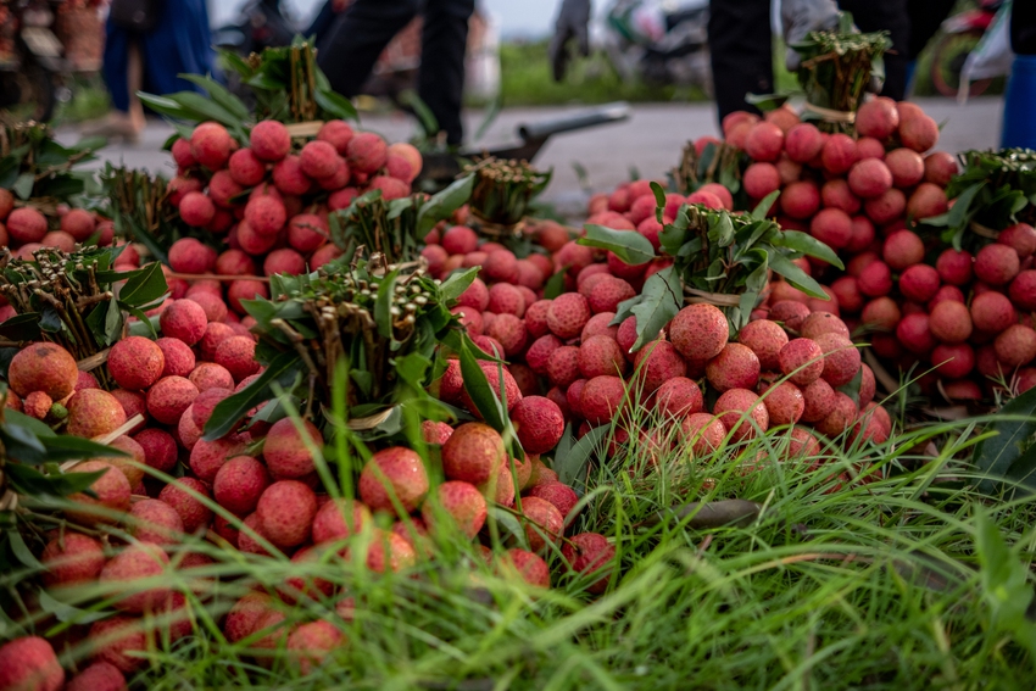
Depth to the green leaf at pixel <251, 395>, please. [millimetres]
Estimated at 534 mm.
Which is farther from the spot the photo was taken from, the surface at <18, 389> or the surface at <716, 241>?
The surface at <716, 241>.
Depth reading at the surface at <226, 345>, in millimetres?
Roughly 637 mm from the viewpoint.
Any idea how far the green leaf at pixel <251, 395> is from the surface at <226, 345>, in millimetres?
Close to 115 mm.
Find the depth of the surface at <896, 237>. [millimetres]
The depth is 775 mm.
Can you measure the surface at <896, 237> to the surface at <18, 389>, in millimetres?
Roughly 605 mm in a straight line.
